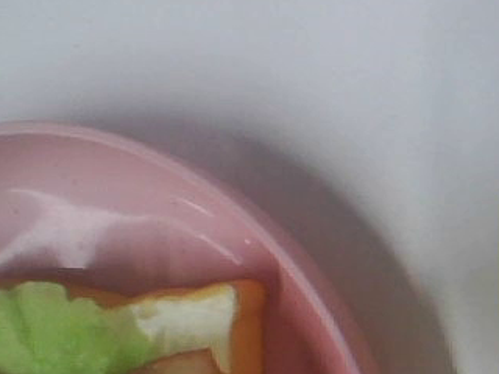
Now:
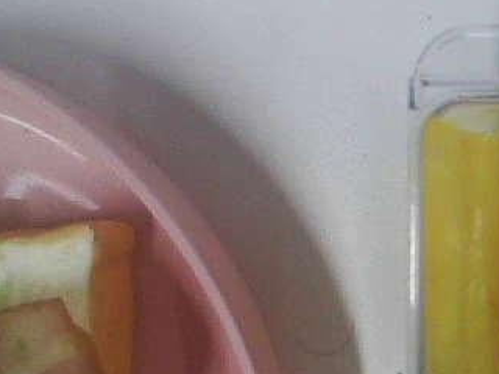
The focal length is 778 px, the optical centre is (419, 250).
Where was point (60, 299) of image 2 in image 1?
[208, 349]
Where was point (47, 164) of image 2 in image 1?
[196, 233]
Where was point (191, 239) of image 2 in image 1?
[320, 296]
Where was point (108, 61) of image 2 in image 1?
[245, 145]
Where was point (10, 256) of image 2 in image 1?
[162, 312]
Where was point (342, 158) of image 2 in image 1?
[447, 225]
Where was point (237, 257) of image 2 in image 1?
[353, 314]
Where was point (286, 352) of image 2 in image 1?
out of view
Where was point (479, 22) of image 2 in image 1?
out of view
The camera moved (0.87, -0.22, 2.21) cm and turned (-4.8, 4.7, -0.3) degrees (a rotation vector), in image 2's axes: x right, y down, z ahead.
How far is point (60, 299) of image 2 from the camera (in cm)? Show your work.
Match in image 1: (208, 349)
Lens distortion: small
Corrected for the turn = (208, 349) rotated by (4.8, -4.7, 0.3) degrees = (139, 284)
Parallax in x = 139 - 60 = 79 px
Pixels from centre = 139 - 419 = -280 px
Depth = (focal length * move right - pixels from centre * move ahead) / parallax = (778 * 0.87 - (-280) * 2.21) / 79 = (676.86 - (-618.8)) / 79 = 1295.66 / 79 = 16.4 cm
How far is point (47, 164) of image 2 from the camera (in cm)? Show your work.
Match in image 1: (196, 233)
Lens distortion: small
Corrected for the turn = (196, 233) rotated by (4.8, -4.7, 0.3) degrees = (124, 165)
Parallax in x = 124 - 47 = 77 px
Pixels from centre = 124 - 419 = -295 px
Depth = (focal length * move right - pixels from centre * move ahead) / parallax = (778 * 0.87 - (-295) * 2.21) / 77 = (676.86 - (-651.95)) / 77 = 1328.81 / 77 = 17.3 cm
